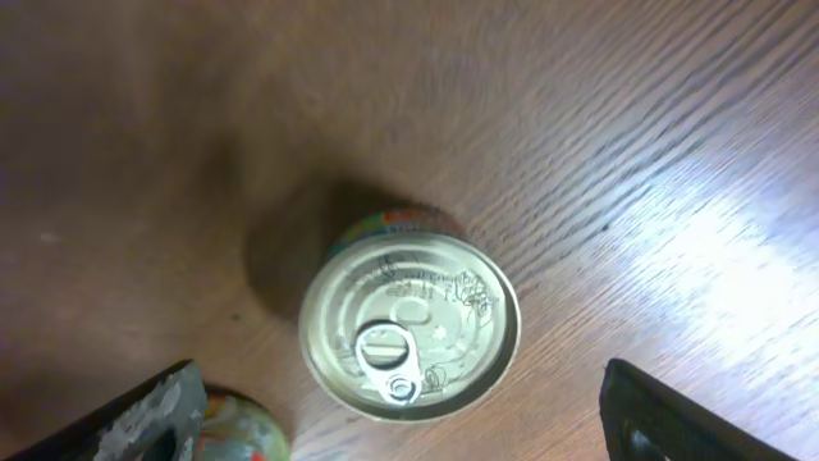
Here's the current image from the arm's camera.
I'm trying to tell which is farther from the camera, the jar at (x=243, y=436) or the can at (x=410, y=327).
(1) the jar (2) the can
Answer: (1)
